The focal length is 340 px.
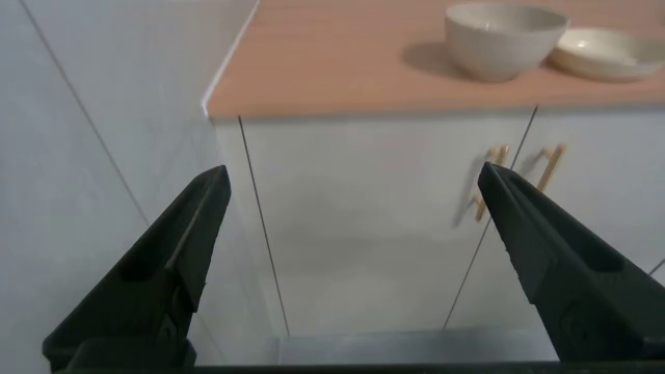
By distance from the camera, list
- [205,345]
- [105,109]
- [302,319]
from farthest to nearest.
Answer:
[302,319]
[205,345]
[105,109]

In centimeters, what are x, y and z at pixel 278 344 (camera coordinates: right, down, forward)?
(-14.3, 41.1, 89.5)

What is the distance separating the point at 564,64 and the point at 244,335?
2.052 feet

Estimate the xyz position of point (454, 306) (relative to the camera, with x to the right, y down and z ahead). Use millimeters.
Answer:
(297, 284, 817)

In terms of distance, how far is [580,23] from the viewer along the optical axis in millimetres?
689

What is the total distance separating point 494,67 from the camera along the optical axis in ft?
1.33

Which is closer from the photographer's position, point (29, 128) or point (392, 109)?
point (29, 128)

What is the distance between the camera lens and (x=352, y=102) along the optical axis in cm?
39.8

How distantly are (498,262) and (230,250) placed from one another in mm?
526

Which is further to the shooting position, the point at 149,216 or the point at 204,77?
the point at 204,77

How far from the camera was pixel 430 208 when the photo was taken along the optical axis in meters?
0.56

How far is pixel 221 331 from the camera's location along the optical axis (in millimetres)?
452

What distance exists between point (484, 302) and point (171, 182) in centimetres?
75.9

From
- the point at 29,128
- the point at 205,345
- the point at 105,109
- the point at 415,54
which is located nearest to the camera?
the point at 29,128

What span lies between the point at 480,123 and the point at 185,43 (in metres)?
0.37

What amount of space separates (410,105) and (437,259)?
0.37 m

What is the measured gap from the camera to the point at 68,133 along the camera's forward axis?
0.660 feet

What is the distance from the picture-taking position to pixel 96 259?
8.84 inches

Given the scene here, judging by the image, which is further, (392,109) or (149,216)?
(392,109)

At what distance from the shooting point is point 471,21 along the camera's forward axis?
0.47m

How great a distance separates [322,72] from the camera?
457 mm

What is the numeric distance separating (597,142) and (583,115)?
0.06 m

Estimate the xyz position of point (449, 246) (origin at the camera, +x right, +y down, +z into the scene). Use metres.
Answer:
(0.222, 0.108, 0.641)
